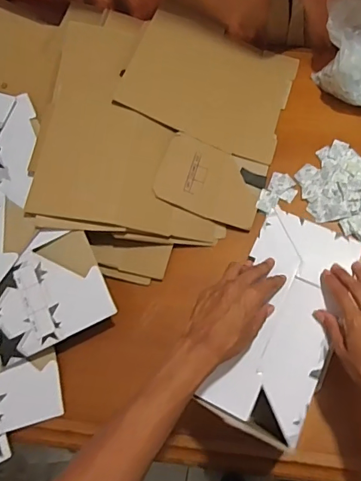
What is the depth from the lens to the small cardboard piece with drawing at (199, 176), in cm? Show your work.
Opposite edges: (158, 166), (256, 209)
Physical size across the view ~ 19.1 cm
Size in pixels = sqrt((256 - 158)**2 + (209 - 166)**2) = 107 px
Focal length ~ 430 px
Depth = focal length * physical size / size in pixels = 430 * 19.1 / 107 = 76.8 cm
